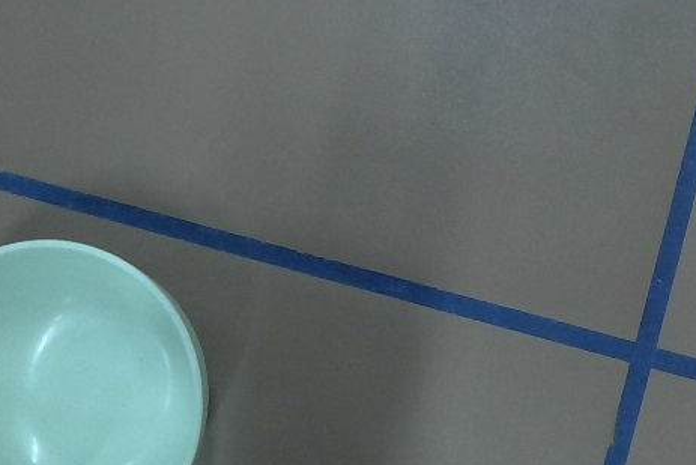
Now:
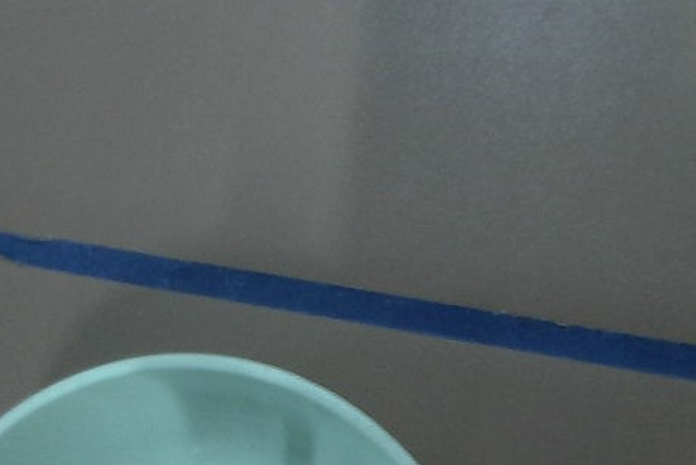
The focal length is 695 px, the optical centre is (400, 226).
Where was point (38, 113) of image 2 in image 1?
[0, 92]
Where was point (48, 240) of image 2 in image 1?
[1, 171]
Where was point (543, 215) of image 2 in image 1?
[298, 187]
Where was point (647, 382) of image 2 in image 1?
[344, 290]
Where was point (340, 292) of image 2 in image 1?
[174, 221]
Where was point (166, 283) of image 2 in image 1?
[70, 205]
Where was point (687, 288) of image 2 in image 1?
[375, 238]
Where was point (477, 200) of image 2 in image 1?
[261, 174]
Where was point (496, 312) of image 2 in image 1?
[264, 241]
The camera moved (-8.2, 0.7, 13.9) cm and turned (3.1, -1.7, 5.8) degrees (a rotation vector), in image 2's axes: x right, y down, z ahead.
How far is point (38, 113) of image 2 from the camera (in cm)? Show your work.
Same point in image 1: (0, 92)
Lens distortion: small
Corrected for the turn = (0, 92) rotated by (-3.1, 1.7, -5.8) degrees = (20, 171)
Parallax in y = 171 − 113 = 58 px
Pixels from centre = 171 − 226 = -55 px
Depth = (focal length × move down − pixels from centre × move ahead) / parallax = (695 × 0.7 − (-55) × 13.9) / 58 = (486.5 − (-764.5)) / 58 = 1251 / 58 = 21.6 cm
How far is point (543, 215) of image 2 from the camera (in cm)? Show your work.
Same point in image 1: (298, 187)
Lens distortion: small
Corrected for the turn = (298, 187) rotated by (-3.1, 1.7, -5.8) degrees = (318, 234)
Parallax in x = 318 − 543 = -225 px
Pixels from centre = 318 − 400 = -82 px
Depth = (focal length × move right − pixels from centre × move ahead) / parallax = (695 × (-8.2) − (-82) × 13.9) / (-225) = (-5699 − (-1139.8)) / (-225) = -4559.2 / (-225) = 20.3 cm
